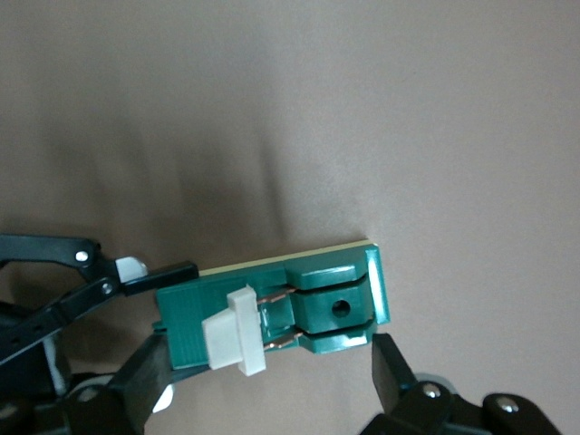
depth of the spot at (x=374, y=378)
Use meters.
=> 0.146 meters.
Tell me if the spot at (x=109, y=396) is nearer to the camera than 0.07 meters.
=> No.
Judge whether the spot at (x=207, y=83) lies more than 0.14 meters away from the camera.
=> Yes.
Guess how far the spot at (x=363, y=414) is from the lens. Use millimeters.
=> 221 millimeters.
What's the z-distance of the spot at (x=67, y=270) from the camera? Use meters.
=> 0.199 meters.
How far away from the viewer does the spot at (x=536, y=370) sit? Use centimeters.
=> 22.5 centimeters.
